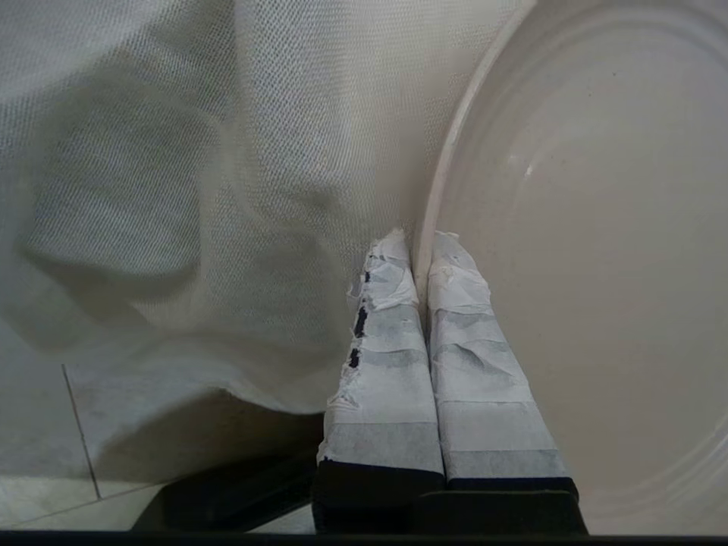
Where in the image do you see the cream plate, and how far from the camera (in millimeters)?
(634, 251), 177 millimeters

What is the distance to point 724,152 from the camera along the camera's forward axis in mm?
176

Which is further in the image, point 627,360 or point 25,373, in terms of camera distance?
point 25,373

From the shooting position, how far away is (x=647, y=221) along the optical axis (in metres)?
0.18

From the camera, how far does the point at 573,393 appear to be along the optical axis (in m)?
0.18

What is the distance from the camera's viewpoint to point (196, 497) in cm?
51.2

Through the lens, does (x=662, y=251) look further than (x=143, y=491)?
No

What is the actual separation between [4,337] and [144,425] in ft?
0.60

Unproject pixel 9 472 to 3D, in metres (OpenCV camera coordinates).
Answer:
(-0.403, 0.228, 0.561)

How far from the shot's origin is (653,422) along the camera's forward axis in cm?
18.7

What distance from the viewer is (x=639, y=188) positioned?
0.17 meters

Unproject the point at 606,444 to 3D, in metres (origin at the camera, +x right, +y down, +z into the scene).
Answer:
(0.093, 0.066, 0.183)

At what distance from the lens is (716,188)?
179 millimetres

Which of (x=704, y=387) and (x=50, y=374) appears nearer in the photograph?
(x=704, y=387)

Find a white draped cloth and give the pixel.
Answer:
[117, 174]

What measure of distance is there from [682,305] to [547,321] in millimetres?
61

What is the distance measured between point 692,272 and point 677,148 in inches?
1.95

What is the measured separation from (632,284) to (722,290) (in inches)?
1.71

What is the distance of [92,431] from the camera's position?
587mm
